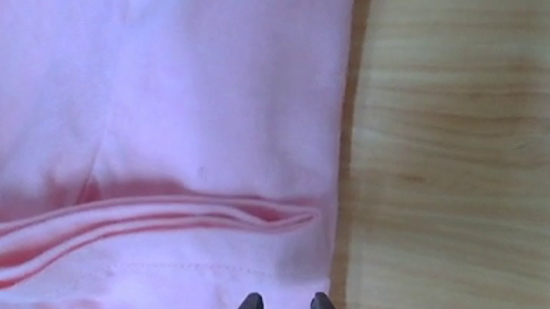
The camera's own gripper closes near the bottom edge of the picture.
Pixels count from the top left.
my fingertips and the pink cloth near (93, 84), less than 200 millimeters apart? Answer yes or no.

yes

